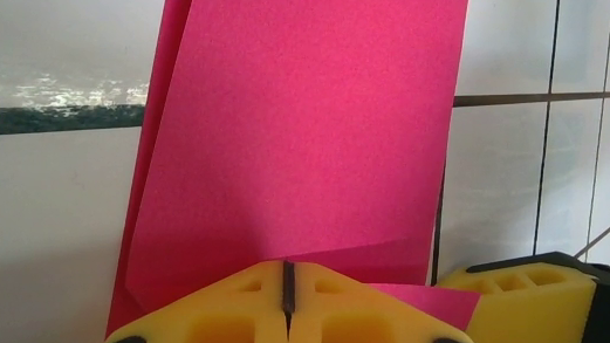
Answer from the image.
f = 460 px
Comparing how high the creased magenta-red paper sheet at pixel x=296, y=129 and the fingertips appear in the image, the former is higher.
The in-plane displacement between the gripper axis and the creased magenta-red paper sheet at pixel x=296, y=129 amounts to 2 mm right and 22 mm up.
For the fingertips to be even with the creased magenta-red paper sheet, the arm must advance 26 mm.
